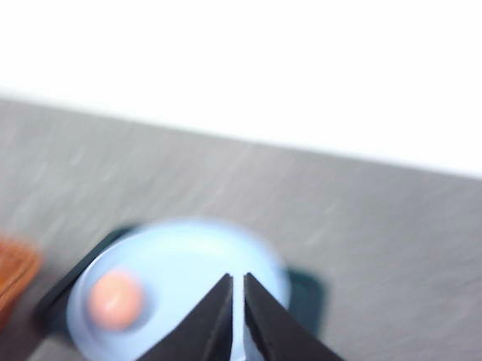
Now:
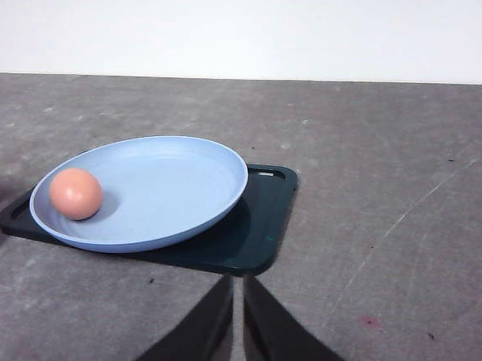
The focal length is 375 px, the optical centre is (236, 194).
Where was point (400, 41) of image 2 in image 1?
[426, 130]
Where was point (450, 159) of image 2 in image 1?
[472, 280]
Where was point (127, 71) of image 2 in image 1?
[152, 119]
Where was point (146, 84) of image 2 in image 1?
[171, 137]
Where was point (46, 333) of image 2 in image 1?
out of view
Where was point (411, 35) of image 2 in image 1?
[437, 126]
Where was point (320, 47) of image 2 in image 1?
[346, 125]
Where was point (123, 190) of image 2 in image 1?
[156, 290]
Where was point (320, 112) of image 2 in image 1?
[344, 198]
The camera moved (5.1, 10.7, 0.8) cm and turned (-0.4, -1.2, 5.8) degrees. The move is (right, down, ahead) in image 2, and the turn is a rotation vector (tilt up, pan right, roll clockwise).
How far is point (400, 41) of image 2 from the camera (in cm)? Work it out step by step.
In image 1: (426, 130)
Lens distortion: small
With the camera's turn undone = (426, 130) rotated by (0.4, 1.2, -5.8) degrees = (429, 107)
Shift in y = 107 - 41 = 66 px
Pixels from centre = 107 - 194 = -87 px
Depth = (focal length · move down - pixels from centre · move ahead) / shift = (375 · 10.7 - (-87) · 0.8) / 66 = (4012.5 - (-69.6)) / 66 = 4082.1 / 66 = 61.9 cm
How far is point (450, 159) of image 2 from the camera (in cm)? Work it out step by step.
In image 1: (472, 280)
Lens distortion: small
With the camera's turn undone = (472, 280) rotated by (0.4, 1.2, -5.8) degrees = (490, 253)
Shift in y = 253 - 159 = 94 px
Pixels from centre = 253 - 194 = 59 px
Depth = (focal length · move down - pixels from centre · move ahead) / shift = (375 · 10.7 - 59 · 0.8) / 94 = (4012.5 - 47.2) / 94 = 3965.3 / 94 = 42.2 cm
